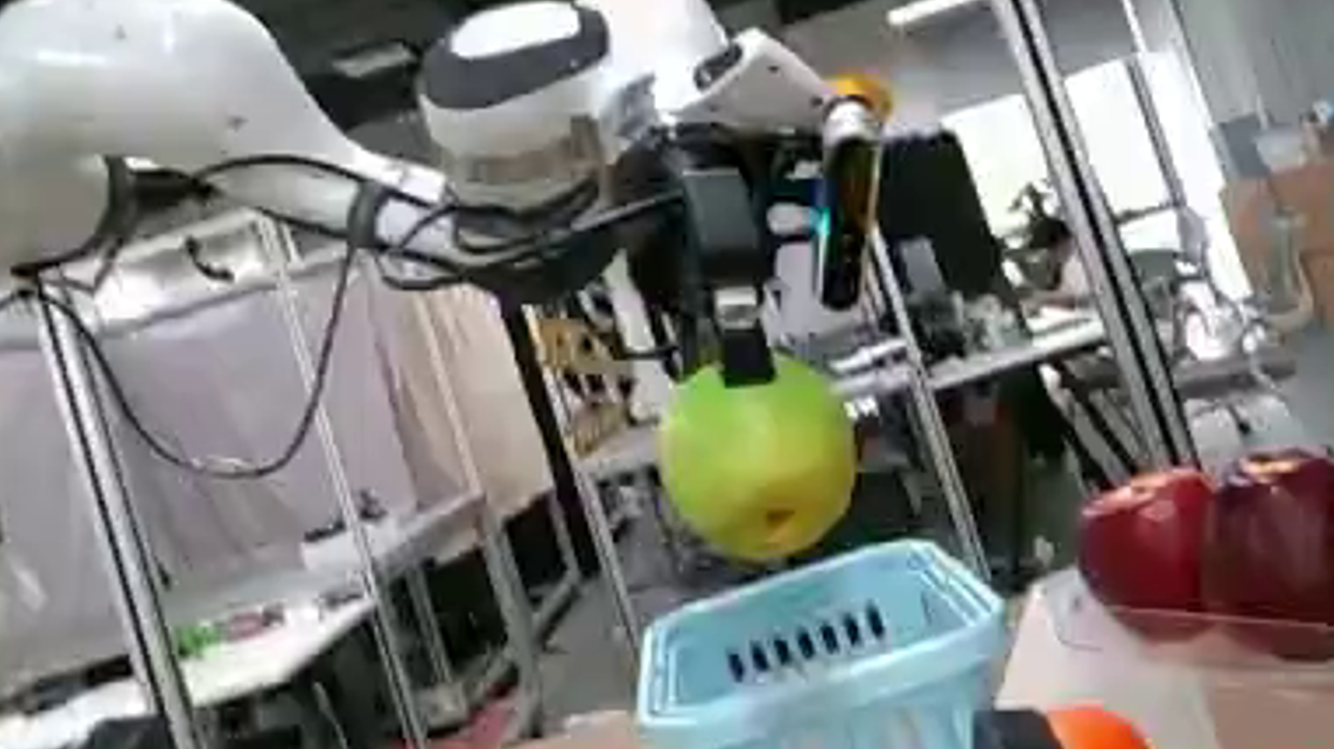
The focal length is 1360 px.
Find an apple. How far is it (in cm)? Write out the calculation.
Pixel: (1139, 540)
Endpoints: (1132, 628), (1151, 475)
Apparent size = √((1151 - 1132)² + (628 - 475)²) = 154 px
True size ≈ 7.2 cm
Depth = focal length × true size / apparent size = 1360 × 7.2 / 154 = 63.6 cm
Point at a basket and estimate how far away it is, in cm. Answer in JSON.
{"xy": [821, 691], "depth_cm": 76.5}
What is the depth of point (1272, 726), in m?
0.67
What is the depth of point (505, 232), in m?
0.73
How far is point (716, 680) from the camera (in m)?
1.01
